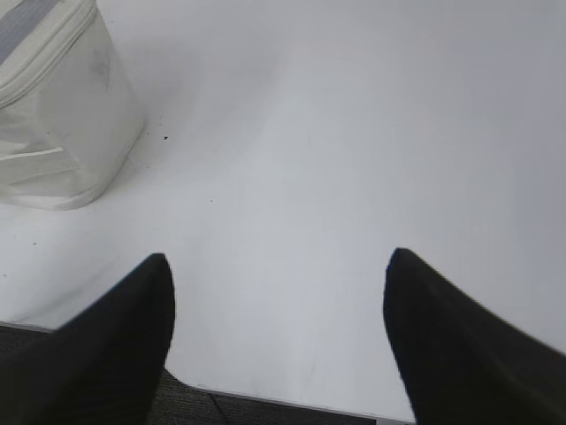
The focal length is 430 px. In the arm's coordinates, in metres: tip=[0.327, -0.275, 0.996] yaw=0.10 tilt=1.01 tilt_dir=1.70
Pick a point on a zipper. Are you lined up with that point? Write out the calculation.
Zipper: at (89, 18)
Spot straight below the gripper: (289, 409)
Offset right in the picture ≈ -0.140 m
Offset up in the picture ≈ 0.242 m
Picture right, in the arm's axes = (cos(yaw), sin(yaw)) = (cos(0.10), sin(0.10)) = (0.995, 0.100)
Picture up, in the arm's axes = (-sin(yaw), cos(yaw)) = (-0.100, 0.995)
Move = offset right · picture right + offset up · picture up = -0.140 · (0.995, 0.100) + 0.242 · (-0.100, 0.995) = (-0.164, 0.227) m
Target = tip + move = (0.327, -0.275) + (-0.164, 0.227) = (0.163, -0.048) m
Length of the move = √((-0.164)² + 0.227²) = 0.280 m
Lined up (within 0.02 m)? 0.280 ≥ 0.02, so no
